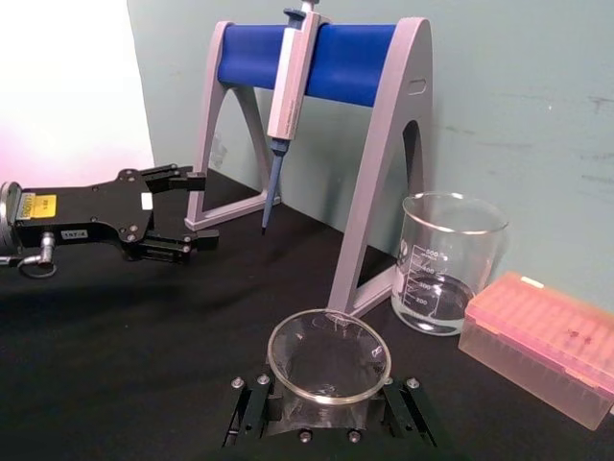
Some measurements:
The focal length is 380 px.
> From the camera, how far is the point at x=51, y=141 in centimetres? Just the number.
87.0
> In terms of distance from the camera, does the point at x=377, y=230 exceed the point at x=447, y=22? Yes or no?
Yes.
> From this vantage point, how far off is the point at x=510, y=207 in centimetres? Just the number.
37.3
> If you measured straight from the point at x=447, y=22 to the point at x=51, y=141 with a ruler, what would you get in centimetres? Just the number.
88.6
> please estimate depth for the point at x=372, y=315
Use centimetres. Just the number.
39.0
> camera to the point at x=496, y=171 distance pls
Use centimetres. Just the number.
37.2
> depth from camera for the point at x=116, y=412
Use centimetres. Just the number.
28.1
